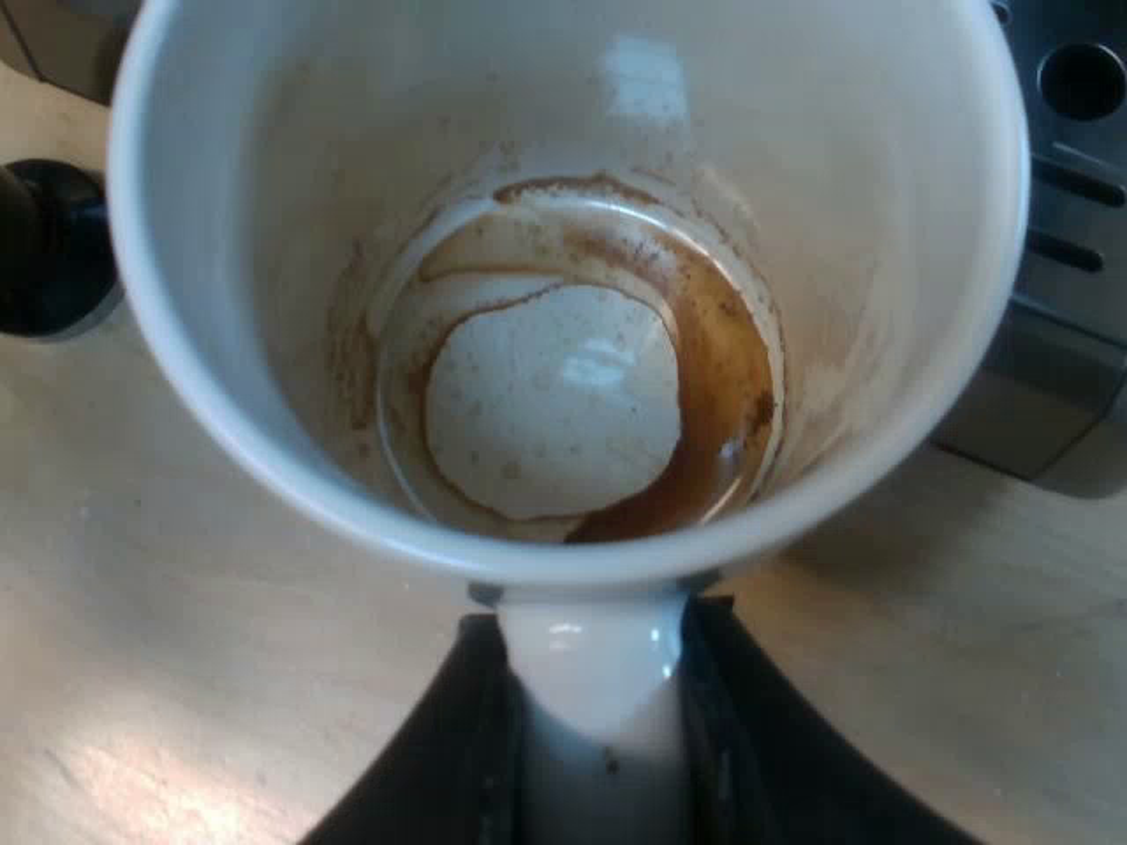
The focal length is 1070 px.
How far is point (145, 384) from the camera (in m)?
0.296
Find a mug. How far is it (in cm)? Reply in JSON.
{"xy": [265, 352], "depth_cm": 11.9}
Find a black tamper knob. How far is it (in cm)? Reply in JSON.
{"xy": [44, 247], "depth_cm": 28.5}
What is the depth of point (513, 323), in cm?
16.4
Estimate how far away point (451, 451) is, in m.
0.160
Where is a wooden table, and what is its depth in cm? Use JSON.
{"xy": [212, 669], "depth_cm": 28.0}
